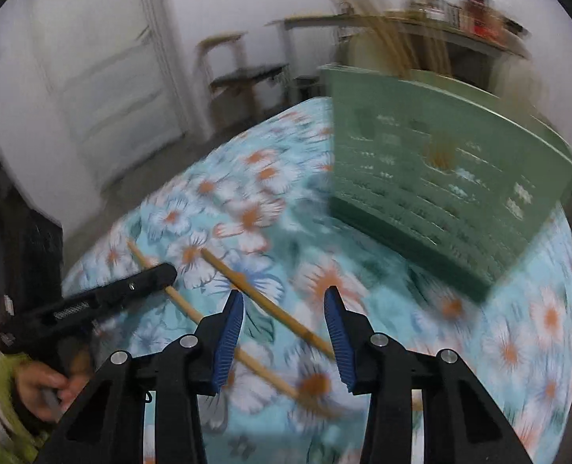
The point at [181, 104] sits 147.8 cm from the camera.
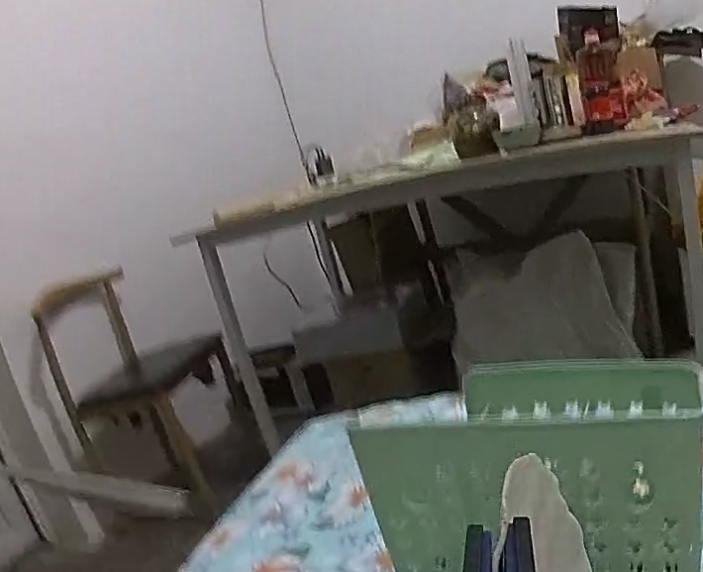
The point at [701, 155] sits 197.3 cm from the camera.
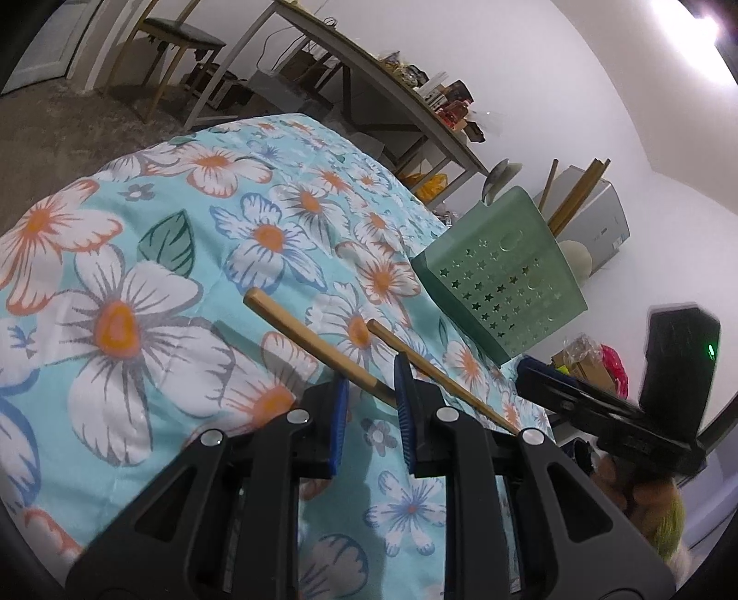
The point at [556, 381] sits 13.8 cm from the camera.
